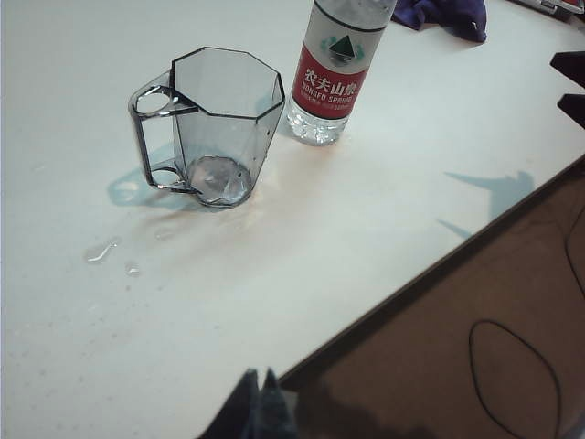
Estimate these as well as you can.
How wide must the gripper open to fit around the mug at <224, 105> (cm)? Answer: About 10.0 centimetres, judging by the image.
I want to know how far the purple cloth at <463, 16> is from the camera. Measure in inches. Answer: Its depth is about 25.1 inches.
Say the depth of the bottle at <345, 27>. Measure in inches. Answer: Its depth is about 13.1 inches.
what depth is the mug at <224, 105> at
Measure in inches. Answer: The depth is 13.6 inches.
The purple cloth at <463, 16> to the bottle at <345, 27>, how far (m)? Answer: 0.406 metres
